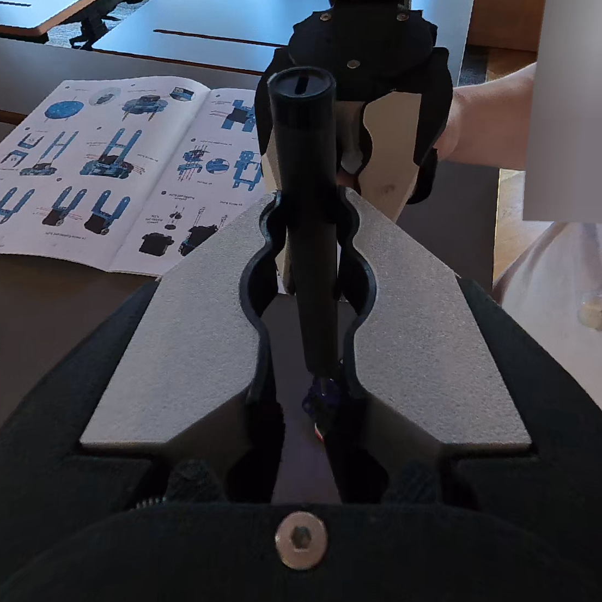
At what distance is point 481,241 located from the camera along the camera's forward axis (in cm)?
37.7

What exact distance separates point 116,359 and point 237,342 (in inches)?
0.83

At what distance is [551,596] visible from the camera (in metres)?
0.050

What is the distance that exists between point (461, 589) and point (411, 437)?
2.1cm

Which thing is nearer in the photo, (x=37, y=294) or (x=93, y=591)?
(x=93, y=591)

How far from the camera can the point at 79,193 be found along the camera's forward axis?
0.419 m

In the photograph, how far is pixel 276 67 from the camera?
207mm

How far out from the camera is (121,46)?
139.0 centimetres

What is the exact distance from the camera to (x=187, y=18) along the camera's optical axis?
4.882 feet

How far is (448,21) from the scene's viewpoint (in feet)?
4.364

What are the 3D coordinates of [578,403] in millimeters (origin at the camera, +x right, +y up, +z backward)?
(44, -15, -71)

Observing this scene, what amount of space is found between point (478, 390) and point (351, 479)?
22.6 cm

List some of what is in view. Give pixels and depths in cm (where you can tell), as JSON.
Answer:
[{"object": "open instruction booklet", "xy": [86, 164], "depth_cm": 44.1}, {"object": "blue horn", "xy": [324, 392]}, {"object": "black pen-shaped screwdriver", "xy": [309, 250], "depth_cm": 13.8}]

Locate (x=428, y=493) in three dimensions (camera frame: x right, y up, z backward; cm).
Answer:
(1.7, -2.4, -6.2)

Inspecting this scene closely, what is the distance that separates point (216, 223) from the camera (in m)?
0.402

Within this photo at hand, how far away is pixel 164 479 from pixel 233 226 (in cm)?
6.3
